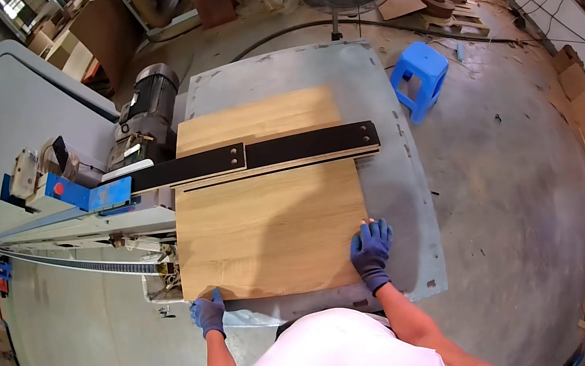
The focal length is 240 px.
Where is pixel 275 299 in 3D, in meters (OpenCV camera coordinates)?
(-0.047, 0.324, 0.611)

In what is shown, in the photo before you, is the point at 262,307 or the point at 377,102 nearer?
the point at 262,307

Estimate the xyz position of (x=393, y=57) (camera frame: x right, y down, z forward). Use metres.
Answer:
(0.818, -1.026, 1.645)

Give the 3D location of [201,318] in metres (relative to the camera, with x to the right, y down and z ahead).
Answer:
(-0.239, 0.352, 0.523)

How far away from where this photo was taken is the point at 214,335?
0.455 metres

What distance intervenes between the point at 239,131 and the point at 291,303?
1.797 feet

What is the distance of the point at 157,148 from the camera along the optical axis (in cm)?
77.1

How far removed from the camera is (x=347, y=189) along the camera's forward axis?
66.4 cm

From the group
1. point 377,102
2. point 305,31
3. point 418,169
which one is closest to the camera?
point 418,169

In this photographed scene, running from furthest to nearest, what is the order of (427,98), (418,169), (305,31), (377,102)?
(305,31) → (427,98) → (377,102) → (418,169)

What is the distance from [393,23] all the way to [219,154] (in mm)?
2092

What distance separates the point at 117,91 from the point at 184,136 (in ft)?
6.737

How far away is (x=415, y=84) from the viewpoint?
65.08 inches

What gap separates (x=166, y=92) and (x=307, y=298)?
0.993 metres

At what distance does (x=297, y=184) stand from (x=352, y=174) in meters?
0.161

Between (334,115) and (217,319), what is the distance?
25.69 inches

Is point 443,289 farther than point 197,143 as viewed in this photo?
No

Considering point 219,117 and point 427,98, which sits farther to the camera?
point 427,98

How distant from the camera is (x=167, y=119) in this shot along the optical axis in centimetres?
92.0

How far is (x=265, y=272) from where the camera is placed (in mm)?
627

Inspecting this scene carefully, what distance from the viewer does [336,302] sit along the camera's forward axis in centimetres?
59.8

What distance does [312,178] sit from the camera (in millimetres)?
685

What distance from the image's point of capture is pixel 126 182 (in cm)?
63.4
